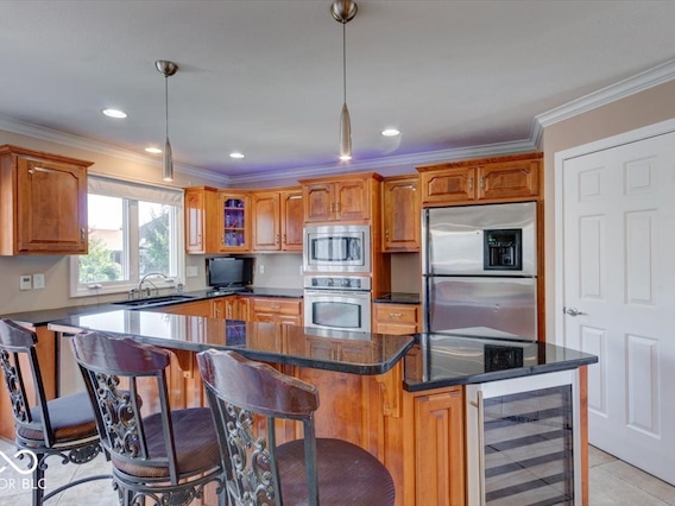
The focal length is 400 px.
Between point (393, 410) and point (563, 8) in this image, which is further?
point (563, 8)

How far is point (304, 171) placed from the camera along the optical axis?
5.10 meters

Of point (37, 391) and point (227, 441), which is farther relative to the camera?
point (37, 391)

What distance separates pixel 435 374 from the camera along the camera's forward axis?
147 centimetres

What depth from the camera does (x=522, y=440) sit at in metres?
1.59

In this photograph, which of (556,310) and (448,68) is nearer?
(448,68)

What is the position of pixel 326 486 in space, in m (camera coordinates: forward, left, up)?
(1.15, 0.03, -0.68)

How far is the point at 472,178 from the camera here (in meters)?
3.66

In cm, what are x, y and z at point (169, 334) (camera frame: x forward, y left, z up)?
(173, 74, -36)

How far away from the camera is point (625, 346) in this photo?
2.63 m

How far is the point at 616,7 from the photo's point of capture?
1.79m

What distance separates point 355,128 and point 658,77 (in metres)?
2.08

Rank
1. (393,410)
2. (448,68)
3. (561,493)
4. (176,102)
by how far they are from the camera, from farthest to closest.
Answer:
(176,102) → (448,68) → (561,493) → (393,410)

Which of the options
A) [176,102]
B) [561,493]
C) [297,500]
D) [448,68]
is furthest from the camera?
[176,102]

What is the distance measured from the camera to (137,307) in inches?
145

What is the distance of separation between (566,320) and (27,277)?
4.31 m

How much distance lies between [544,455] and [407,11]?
199 centimetres

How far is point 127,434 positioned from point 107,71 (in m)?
2.08

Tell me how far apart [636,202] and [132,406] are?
3.00m

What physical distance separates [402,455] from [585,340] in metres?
2.18

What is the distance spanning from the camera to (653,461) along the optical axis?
8.08ft

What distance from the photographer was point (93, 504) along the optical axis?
7.18ft

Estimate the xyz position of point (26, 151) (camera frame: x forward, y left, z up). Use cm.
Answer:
(296, 234, 76)
